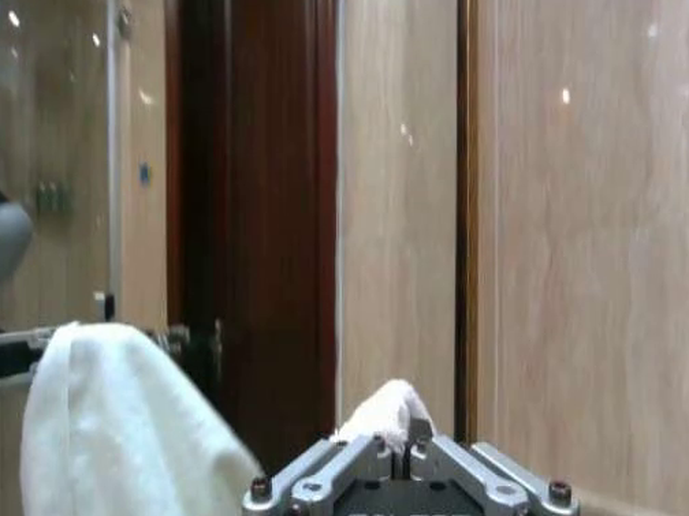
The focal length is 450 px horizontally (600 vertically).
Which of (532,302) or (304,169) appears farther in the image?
(304,169)

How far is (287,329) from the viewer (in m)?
1.13

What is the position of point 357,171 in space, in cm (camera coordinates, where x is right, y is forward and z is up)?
(2.8, 89.6, 12.9)

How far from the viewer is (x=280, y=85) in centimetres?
117.4

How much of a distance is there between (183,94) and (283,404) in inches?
29.60

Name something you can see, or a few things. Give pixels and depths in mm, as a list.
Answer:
- glossy wall tiles [640,225]: 543 mm

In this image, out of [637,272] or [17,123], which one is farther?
[17,123]

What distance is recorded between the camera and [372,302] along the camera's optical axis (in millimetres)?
846

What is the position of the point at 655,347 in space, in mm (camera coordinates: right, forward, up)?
(387, 525, -83)

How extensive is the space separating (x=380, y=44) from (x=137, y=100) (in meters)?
1.04

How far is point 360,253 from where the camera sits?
877 millimetres

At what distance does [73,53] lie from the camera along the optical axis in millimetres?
1701

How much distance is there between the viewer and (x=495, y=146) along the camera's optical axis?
0.68 metres

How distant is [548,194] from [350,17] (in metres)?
0.51

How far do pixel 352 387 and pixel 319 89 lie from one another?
19.51 inches

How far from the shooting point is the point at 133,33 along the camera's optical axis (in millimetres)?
1609

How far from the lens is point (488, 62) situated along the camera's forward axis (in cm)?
69.5

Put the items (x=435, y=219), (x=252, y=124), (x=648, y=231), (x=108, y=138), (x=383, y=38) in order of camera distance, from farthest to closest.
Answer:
(x=108, y=138)
(x=252, y=124)
(x=383, y=38)
(x=435, y=219)
(x=648, y=231)
